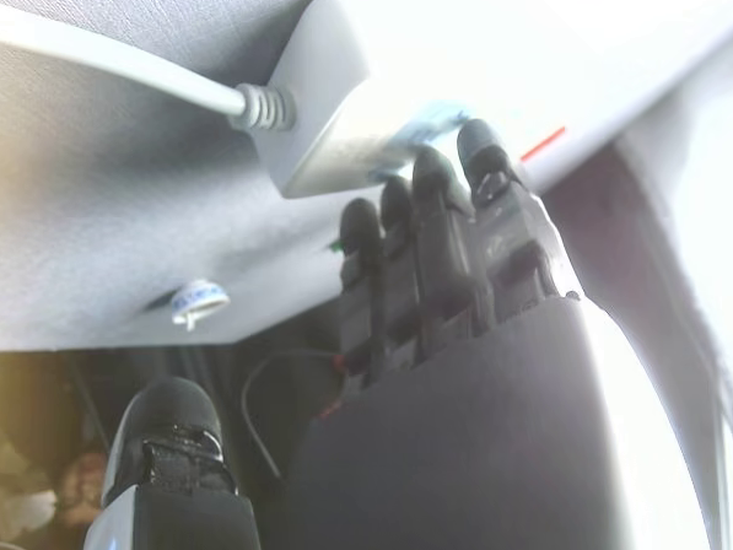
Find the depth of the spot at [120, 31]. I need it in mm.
Around 104 millimetres
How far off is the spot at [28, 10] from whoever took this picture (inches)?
Around 3.5 inches
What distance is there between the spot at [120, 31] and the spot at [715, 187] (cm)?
Around 58.0 centimetres
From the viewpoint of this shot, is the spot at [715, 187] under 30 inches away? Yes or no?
Yes
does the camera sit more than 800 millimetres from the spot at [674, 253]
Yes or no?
No
